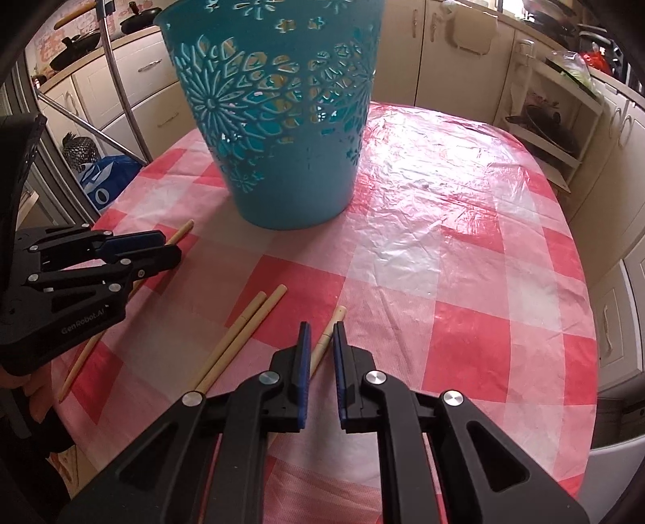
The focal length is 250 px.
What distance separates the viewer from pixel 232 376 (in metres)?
0.117

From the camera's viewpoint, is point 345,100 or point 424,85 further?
point 424,85

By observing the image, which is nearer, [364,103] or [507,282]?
[364,103]

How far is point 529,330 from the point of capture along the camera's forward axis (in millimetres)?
120

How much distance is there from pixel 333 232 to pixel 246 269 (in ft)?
0.209

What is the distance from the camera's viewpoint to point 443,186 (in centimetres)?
19.7

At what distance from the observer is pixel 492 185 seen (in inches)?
7.87

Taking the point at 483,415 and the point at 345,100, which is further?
the point at 345,100

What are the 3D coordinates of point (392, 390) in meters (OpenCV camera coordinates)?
(0.021, 0.037, 0.067)

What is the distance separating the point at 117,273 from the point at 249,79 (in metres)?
0.112

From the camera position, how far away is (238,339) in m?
0.127

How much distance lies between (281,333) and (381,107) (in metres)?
0.338

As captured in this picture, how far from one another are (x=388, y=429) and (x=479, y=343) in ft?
0.332

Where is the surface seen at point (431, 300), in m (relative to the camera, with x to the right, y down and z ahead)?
(0.065, 0.018, 0.138)

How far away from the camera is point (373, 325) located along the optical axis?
13.2cm

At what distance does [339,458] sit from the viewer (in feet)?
0.304

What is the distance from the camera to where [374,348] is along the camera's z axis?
12.5cm

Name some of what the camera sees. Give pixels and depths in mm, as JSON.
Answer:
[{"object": "teal cut-out plastic basket", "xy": [282, 141], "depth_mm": 111}]
